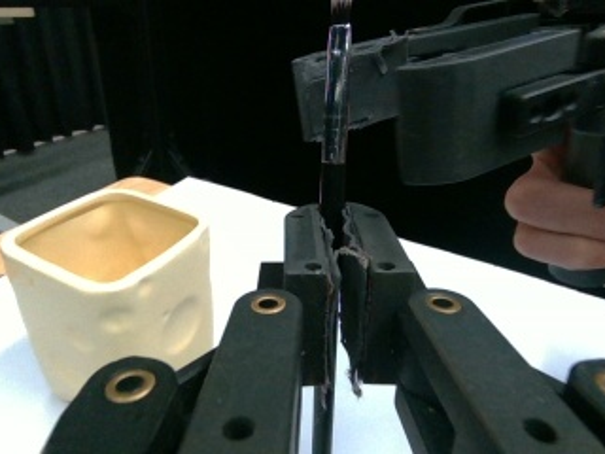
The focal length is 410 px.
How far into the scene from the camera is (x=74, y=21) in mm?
2103

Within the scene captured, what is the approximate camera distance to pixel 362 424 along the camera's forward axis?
9.96 inches

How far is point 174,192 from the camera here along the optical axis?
19.67 inches

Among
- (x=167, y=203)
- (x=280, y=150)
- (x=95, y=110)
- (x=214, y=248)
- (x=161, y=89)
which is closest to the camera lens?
(x=167, y=203)

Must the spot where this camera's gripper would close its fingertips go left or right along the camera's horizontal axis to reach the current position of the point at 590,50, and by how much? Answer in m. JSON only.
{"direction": "right", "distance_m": 0.052}

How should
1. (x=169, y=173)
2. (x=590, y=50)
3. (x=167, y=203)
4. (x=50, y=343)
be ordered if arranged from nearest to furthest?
(x=590, y=50) → (x=50, y=343) → (x=167, y=203) → (x=169, y=173)

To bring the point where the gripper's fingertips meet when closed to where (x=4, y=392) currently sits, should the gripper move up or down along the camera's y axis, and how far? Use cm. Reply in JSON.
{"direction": "down", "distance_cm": 9.5}

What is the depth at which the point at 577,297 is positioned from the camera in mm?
380

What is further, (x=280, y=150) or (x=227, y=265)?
(x=280, y=150)

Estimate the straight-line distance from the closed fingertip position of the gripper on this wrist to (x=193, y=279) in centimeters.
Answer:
12.8

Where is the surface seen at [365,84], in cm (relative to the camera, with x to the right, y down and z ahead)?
(2.0, -4.5, 12.9)

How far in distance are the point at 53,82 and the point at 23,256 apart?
2354 millimetres

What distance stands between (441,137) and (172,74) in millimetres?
1303

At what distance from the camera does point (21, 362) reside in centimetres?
26.8

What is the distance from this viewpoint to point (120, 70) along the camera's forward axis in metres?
1.25

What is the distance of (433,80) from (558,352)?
324mm

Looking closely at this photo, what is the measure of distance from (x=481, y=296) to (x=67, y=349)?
32.5 centimetres

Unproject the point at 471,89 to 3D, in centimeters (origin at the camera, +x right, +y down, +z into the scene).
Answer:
(3.1, -2.5, 7.6)

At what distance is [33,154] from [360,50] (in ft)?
7.97

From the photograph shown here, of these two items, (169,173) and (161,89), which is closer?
(161,89)

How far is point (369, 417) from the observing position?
25.8 centimetres

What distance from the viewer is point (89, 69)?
225.4 centimetres

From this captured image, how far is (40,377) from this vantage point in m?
0.26

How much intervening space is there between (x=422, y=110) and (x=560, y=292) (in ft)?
1.26

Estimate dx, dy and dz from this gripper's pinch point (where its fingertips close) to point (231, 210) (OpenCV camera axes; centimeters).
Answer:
(-8.8, -2.6, 35.4)

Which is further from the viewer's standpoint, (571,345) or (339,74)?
(571,345)

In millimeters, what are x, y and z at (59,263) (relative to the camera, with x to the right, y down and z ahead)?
(-141, 21, 233)
